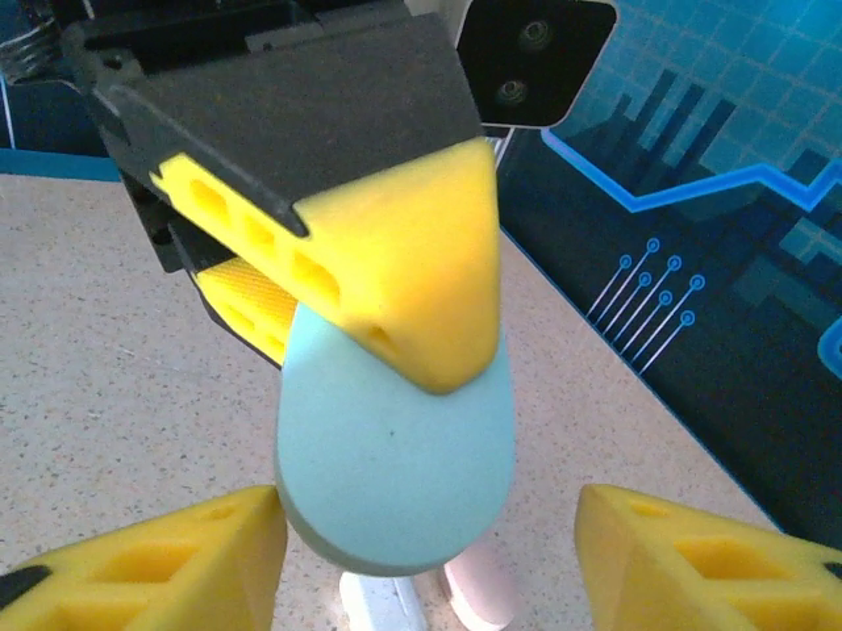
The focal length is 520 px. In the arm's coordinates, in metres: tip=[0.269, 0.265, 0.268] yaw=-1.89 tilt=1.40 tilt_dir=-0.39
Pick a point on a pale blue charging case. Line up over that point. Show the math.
Pale blue charging case: at (395, 454)
Where the gripper would land: (430, 511)
Offset right in the image ≈ -0.010 m
Offset up in the image ≈ 0.001 m
Image right, in the arm's axes = (cos(yaw), sin(yaw)) = (cos(-1.89), sin(-1.89)) = (-0.314, -0.949)
Image up, in the arm's axes = (-sin(yaw), cos(yaw)) = (0.949, -0.314)
Move = offset right × image right + offset up × image up = -0.010 × (-0.314, -0.949) + 0.001 × (0.949, -0.314) = (0.004, 0.009) m
Goal = tip + move = (0.269, 0.265) + (0.004, 0.009) = (0.273, 0.274) m
Distance to move = √(0.004² + 0.009²) = 0.010 m
Already lined up (within 0.02 m)? 0.010 < 0.02, so yes
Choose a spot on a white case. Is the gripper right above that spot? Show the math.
White case: at (382, 605)
Where the gripper would land: (430, 511)
Offset right in the image ≈ 0.056 m (measured in the arm's xy plane; from this camera angle, the point appears left of the landing spot)
Offset up in the image ≈ 0.089 m (measured in the arm's xy plane; from this camera angle, the point appears below the landing spot)
Image right, in the arm's axes = (cos(yaw), sin(yaw)) = (cos(-1.89), sin(-1.89)) = (-0.314, -0.949)
Image up, in the arm's axes = (-sin(yaw), cos(yaw)) = (0.949, -0.314)
Move = offset right × image right + offset up × image up = 0.056 × (-0.314, -0.949) + 0.089 × (0.949, -0.314) = (0.067, -0.081) m
Goal = tip + move = (0.269, 0.265) + (0.067, -0.081) = (0.336, 0.184) m
Distance to move = √(0.067² + (-0.081)²) = 0.105 m
Lined up (within 0.02 m)? 0.105 ≥ 0.02, so no
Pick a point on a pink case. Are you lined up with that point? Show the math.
Pink case: at (480, 585)
Where the gripper would land: (430, 511)
Offset right in the image ≈ 0.120 m
Offset up in the image ≈ 0.109 m (measured in the arm's xy plane; from this camera angle, the point appears below the landing spot)
Image right, in the arm's axes = (cos(yaw), sin(yaw)) = (cos(-1.89), sin(-1.89)) = (-0.314, -0.949)
Image up, in the arm's axes = (-sin(yaw), cos(yaw)) = (0.949, -0.314)
Move = offset right × image right + offset up × image up = 0.120 × (-0.314, -0.949) + 0.109 × (0.949, -0.314) = (0.066, -0.148) m
Goal = tip + move = (0.269, 0.265) + (0.066, -0.148) = (0.335, 0.117) m
Distance to move = √(0.066² + (-0.148)²) = 0.162 m
Lined up (within 0.02 m)? 0.162 ≥ 0.02, so no
